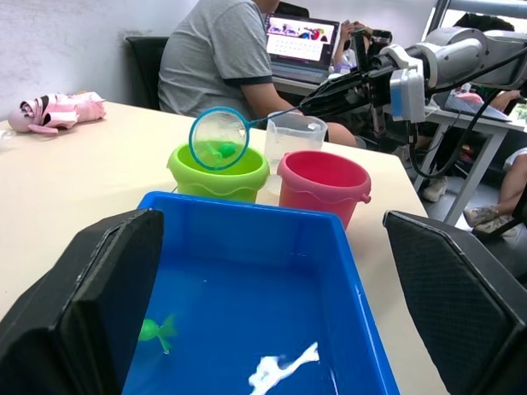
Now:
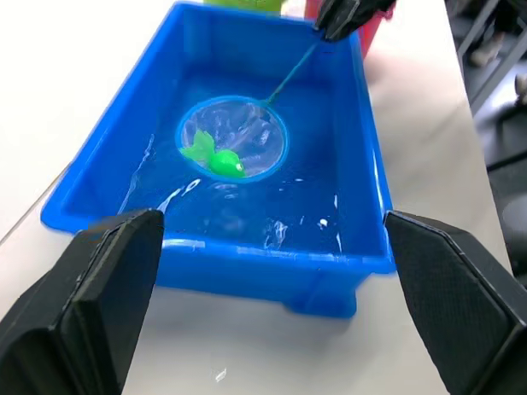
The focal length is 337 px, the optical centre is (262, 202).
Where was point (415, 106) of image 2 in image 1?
hidden
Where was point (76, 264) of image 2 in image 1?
on the gripper
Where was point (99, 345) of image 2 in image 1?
on the gripper
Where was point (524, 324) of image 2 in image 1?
on the gripper
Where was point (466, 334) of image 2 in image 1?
on the gripper
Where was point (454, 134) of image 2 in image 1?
hidden
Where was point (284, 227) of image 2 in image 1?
out of view
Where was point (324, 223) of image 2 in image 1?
out of view
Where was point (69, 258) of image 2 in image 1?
on the gripper
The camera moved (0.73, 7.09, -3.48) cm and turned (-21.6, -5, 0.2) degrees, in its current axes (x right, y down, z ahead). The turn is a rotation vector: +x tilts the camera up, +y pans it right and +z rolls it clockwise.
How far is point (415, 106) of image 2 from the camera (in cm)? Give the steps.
Match in image 1: hidden, so can't triangulate
Depth ≈ 40.0 cm
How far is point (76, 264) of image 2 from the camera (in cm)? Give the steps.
Match in image 1: it moves with the camera, so can't triangulate
Depth ≈ 6.3 cm
